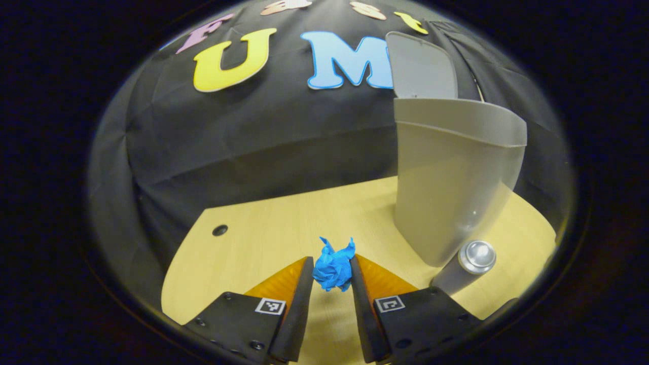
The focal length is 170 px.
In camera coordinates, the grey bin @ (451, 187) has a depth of 6.4in.
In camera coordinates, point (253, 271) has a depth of 10.7in.
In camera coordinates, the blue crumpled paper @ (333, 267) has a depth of 4.8in.
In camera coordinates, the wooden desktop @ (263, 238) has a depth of 14.5in.
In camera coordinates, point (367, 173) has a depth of 23.2in.
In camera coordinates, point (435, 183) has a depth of 7.7in.
